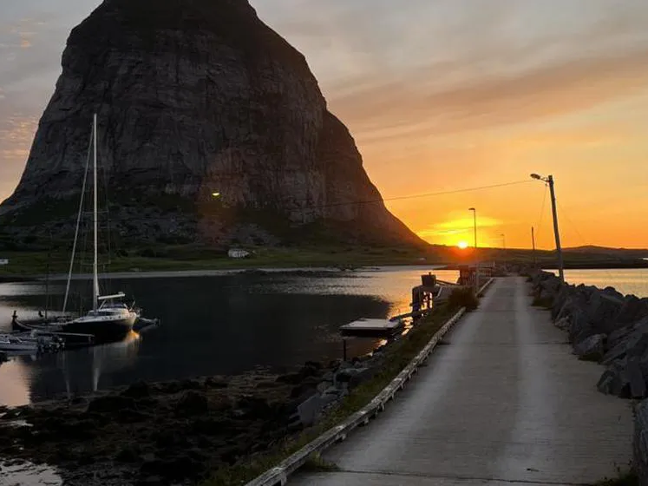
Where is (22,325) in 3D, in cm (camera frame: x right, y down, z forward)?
(-2722, 747, 6310)

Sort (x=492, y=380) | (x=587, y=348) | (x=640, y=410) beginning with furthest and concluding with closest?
1. (x=587, y=348)
2. (x=492, y=380)
3. (x=640, y=410)

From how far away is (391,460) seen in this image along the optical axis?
13611 millimetres

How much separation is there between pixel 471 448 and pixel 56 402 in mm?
28767

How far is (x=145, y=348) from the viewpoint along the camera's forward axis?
189 ft

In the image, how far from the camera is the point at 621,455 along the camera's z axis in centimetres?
1364

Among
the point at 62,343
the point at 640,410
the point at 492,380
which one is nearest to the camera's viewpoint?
the point at 640,410

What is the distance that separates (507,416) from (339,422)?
13.7ft

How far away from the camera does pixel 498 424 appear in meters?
16.3

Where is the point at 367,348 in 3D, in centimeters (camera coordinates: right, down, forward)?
(335, 808, 5282)

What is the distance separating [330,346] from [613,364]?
35707mm

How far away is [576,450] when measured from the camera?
14.0 m

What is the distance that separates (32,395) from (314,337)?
2615cm

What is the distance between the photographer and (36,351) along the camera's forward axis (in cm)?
5484

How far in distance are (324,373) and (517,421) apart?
2376 cm

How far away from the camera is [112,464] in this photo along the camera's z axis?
24.5 metres

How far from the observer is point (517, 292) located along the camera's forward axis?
67.8 m

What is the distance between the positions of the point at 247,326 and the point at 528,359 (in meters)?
45.4

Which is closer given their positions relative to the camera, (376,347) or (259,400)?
(259,400)

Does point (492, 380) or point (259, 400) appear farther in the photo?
point (259, 400)

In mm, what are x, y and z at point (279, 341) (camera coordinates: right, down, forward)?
(-3709, 8322, 58482)

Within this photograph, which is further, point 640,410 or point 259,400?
point 259,400

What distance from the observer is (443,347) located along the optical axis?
3054 cm
